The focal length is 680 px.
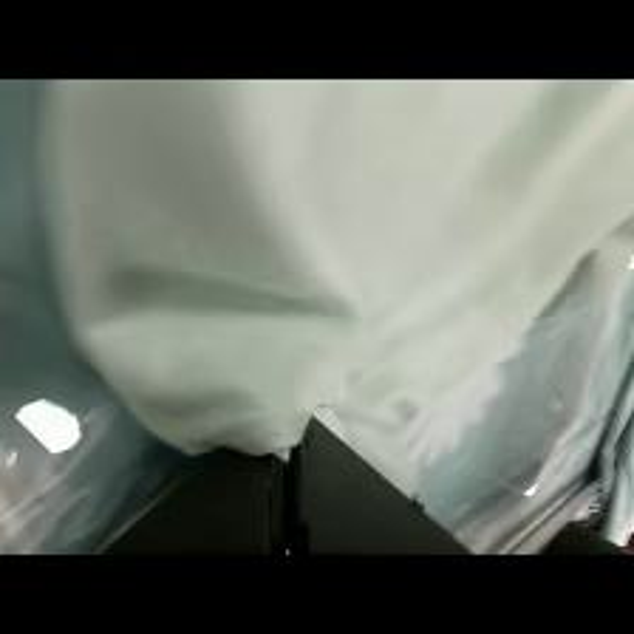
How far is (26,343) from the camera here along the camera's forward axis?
0.143 metres

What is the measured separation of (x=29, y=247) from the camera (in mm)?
136

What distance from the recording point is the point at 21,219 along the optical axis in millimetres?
133
